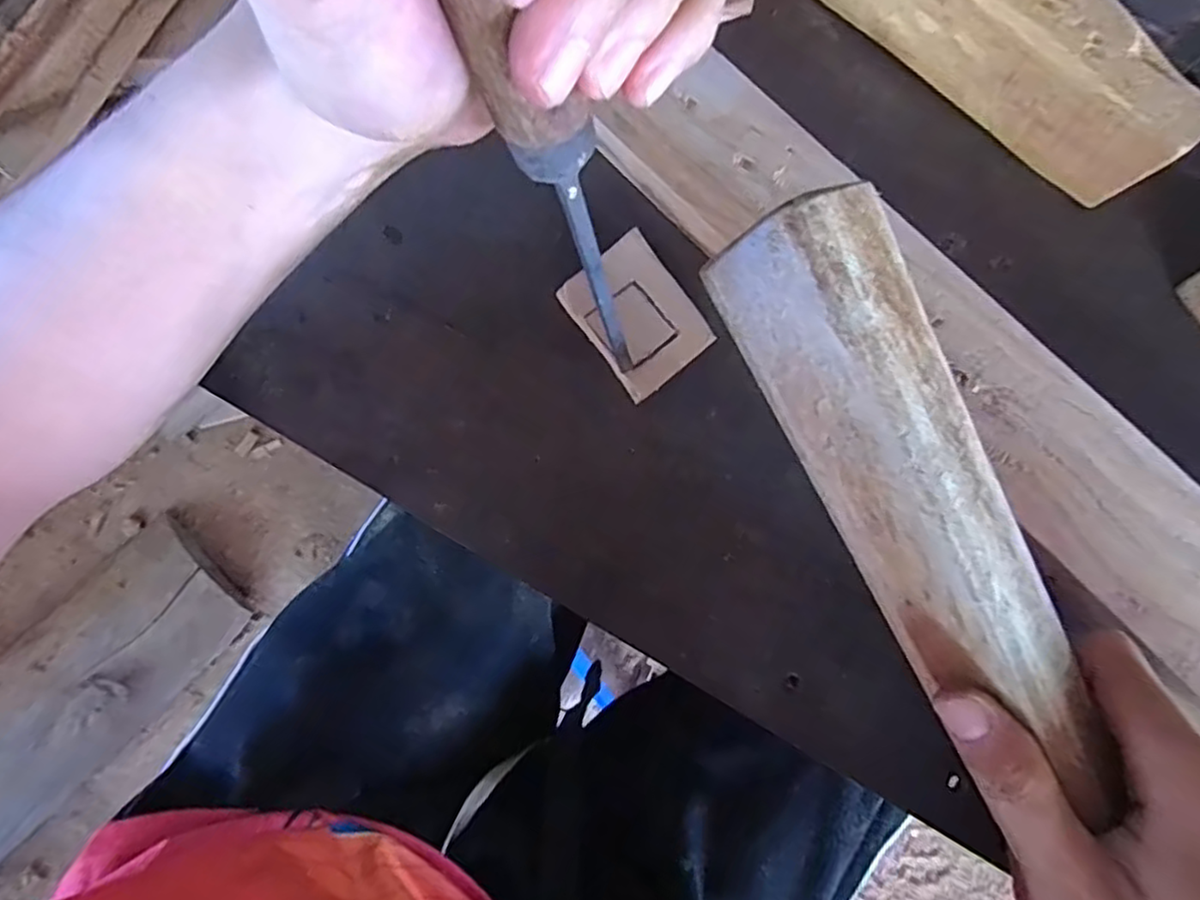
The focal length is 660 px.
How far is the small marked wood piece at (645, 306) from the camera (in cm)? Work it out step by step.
Endpoints: (602, 254), (686, 366)
True size ≈ 6.0 cm
Size in pixels = sqrt((686 - 602)^2 + (366 - 254)^2) = 140 px
Depth = focal length * true size / size in pixels = 660 * 6.0 / 140 = 28.3 cm
